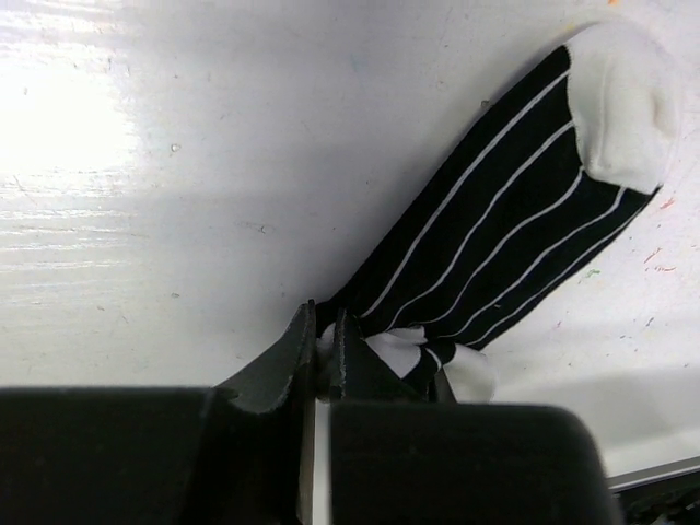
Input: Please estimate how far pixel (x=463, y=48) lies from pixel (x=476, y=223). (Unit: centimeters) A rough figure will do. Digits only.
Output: 5
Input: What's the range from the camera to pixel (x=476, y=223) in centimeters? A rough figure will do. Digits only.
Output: 14
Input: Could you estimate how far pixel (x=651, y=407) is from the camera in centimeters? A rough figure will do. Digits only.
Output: 29
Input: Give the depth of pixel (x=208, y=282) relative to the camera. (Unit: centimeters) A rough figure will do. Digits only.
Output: 14
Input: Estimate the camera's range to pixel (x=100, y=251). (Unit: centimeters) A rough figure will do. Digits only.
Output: 12
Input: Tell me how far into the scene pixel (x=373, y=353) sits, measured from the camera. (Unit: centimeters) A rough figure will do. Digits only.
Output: 10
